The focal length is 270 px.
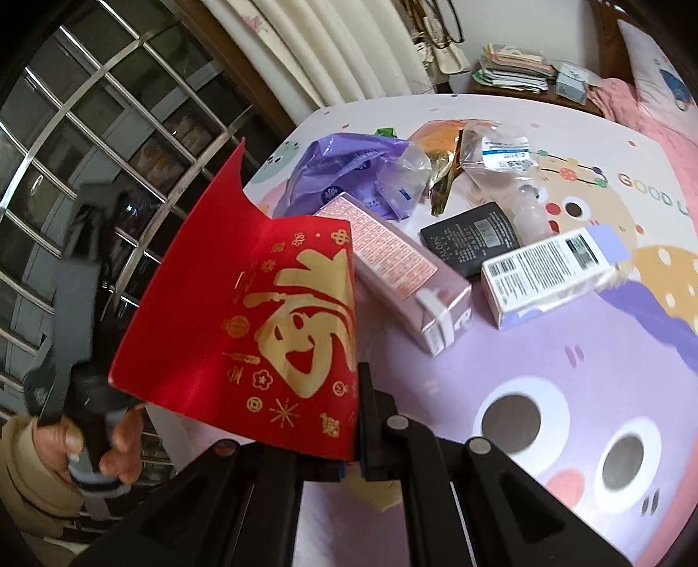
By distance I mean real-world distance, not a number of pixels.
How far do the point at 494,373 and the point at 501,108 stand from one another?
34.5 centimetres

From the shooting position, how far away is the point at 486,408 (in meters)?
0.142

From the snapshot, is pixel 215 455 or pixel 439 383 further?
pixel 439 383

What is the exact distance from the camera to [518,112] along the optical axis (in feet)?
0.776

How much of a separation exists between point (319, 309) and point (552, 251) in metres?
0.144

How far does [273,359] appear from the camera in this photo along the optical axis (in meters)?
0.077

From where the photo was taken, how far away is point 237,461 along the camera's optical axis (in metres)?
0.061

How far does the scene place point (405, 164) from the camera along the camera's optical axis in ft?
0.614

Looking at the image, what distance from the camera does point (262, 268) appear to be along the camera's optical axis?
9.8 cm

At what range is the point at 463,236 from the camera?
187 mm

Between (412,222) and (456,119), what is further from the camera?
(456,119)

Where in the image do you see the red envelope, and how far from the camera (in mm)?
(244,323), 85 mm

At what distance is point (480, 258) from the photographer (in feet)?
0.570

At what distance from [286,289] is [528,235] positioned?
6.80 inches

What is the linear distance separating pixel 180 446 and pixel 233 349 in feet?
0.913

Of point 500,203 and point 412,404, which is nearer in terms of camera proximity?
point 412,404

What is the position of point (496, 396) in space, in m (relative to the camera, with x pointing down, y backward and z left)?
(0.061, -0.142, -0.092)

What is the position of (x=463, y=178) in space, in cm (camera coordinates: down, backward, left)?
(-11.9, -22.7, -11.2)
